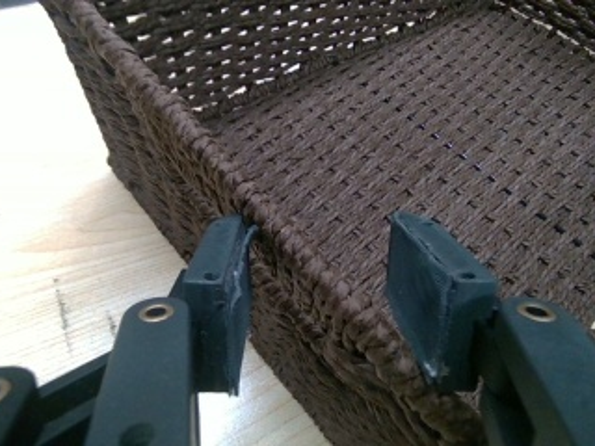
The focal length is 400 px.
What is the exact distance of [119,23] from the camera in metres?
0.191

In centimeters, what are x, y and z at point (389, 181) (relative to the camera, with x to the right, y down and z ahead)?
(5.6, -2.5, 24.8)

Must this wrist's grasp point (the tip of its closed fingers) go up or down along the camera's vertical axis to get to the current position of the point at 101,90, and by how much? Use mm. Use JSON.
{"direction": "up", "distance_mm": 65}

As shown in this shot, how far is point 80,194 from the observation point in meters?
0.232

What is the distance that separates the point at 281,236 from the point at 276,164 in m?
0.160

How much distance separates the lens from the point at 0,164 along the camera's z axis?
23.6cm

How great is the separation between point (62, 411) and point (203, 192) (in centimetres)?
7.5

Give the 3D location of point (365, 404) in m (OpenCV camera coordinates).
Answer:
(0.017, 0.045, 0.101)

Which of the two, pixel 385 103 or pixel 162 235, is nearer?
pixel 162 235

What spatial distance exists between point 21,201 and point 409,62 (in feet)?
0.937

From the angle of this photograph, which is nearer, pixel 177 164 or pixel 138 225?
pixel 177 164

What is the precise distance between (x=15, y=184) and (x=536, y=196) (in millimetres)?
316

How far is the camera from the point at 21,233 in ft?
0.702

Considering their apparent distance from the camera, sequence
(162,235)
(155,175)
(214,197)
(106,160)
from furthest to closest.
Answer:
(106,160)
(162,235)
(155,175)
(214,197)

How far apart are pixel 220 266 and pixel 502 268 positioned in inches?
7.67

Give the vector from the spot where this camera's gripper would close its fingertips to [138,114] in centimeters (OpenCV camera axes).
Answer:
(-6.0, -4.5, 2.5)

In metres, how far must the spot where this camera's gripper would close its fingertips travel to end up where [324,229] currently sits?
0.111

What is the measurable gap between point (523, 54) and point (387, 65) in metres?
0.118

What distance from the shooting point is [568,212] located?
0.822 feet

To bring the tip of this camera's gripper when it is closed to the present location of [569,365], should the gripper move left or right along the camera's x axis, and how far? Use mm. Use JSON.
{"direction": "right", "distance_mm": 33}

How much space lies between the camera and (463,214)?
9.48 inches

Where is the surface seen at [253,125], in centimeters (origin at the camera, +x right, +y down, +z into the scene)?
(-2.9, -6.4, 26.1)

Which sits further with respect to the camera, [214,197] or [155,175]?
[155,175]

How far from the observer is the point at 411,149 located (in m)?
0.265

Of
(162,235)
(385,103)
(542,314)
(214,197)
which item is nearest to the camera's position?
(542,314)

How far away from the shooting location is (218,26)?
226 millimetres

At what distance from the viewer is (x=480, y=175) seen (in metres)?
0.259
